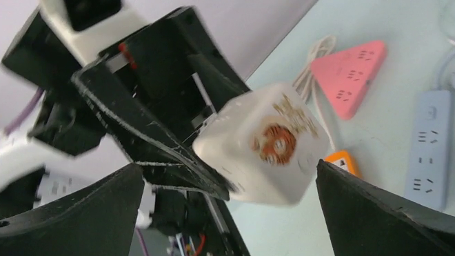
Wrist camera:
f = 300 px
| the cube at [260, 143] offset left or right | 1.6 cm right. |
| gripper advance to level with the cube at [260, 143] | 1.1 cm. |
